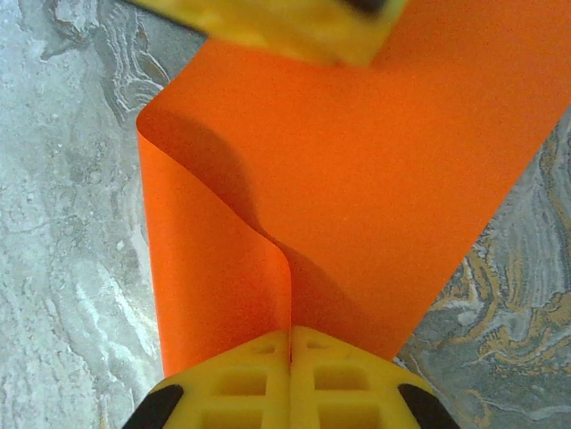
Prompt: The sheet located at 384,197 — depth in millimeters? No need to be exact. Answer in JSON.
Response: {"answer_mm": 94}

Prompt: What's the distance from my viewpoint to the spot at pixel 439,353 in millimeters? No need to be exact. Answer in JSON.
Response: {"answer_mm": 91}

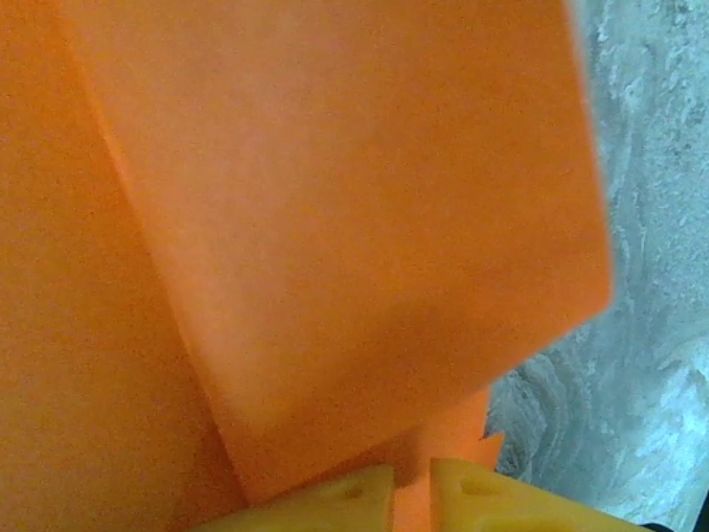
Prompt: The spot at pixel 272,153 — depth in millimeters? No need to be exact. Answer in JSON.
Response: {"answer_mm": 59}

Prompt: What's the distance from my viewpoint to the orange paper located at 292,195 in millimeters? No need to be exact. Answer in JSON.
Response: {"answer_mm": 62}

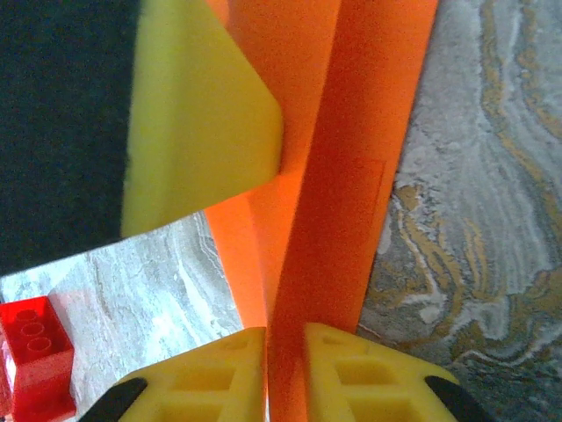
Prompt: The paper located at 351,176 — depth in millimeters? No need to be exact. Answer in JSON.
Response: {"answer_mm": 82}

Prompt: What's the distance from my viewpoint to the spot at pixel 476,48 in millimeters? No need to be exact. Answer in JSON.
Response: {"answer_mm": 68}

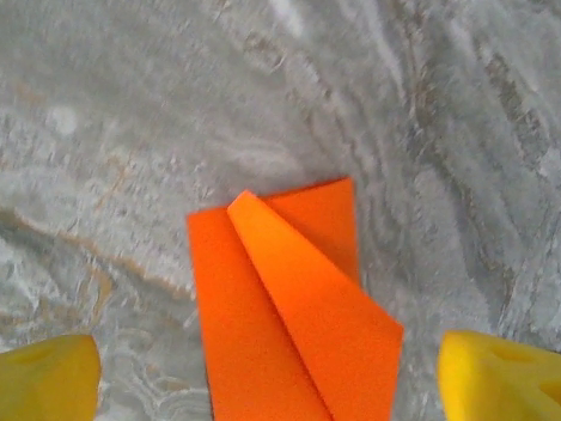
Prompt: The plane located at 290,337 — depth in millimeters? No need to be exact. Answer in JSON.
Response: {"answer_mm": 232}

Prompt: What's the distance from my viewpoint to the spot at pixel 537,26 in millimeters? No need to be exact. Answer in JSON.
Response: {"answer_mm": 380}

